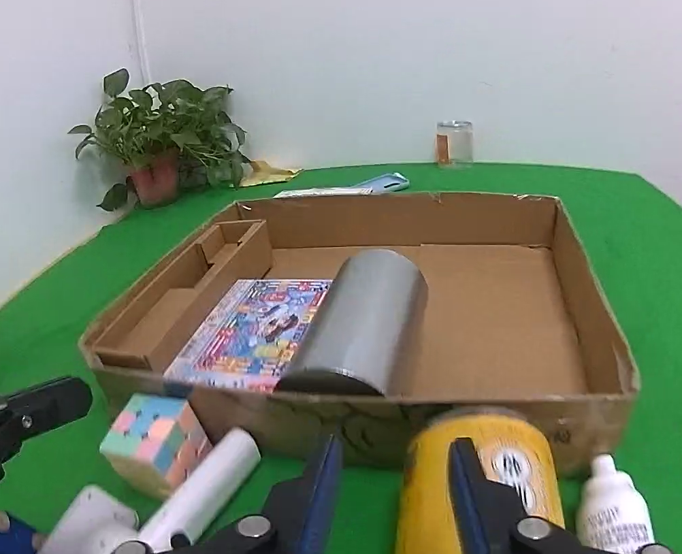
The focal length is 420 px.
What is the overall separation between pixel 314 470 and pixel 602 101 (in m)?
1.134

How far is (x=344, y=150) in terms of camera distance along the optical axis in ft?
3.450

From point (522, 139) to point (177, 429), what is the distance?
1.008m

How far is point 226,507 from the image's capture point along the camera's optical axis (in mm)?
246

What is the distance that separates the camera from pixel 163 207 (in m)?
0.987

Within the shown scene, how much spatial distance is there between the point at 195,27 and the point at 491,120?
0.822 m

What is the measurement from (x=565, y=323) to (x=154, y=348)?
0.367 metres

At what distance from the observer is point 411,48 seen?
89.9 centimetres

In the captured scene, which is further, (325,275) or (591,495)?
(325,275)

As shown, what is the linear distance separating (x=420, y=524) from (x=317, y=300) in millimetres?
255

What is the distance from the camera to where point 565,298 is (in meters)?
0.382

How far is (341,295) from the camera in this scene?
0.986ft

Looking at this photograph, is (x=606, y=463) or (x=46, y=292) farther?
(x=46, y=292)

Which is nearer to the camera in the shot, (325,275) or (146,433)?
(146,433)

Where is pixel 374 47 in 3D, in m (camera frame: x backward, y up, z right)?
(-0.914, 0.568, 0.063)

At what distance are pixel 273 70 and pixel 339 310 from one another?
911 mm

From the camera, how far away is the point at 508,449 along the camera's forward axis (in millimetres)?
165

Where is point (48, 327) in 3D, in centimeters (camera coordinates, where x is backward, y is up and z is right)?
(-53.2, -5.9, -45.9)

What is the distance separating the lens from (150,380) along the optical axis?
0.275m

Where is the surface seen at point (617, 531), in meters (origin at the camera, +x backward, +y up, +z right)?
(-0.145, -0.124, 0.136)

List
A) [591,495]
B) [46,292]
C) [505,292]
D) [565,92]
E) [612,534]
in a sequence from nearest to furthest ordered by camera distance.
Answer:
[612,534] → [591,495] → [505,292] → [46,292] → [565,92]

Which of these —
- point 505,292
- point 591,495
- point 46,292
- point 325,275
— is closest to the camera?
point 591,495

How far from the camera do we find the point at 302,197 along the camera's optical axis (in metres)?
0.547
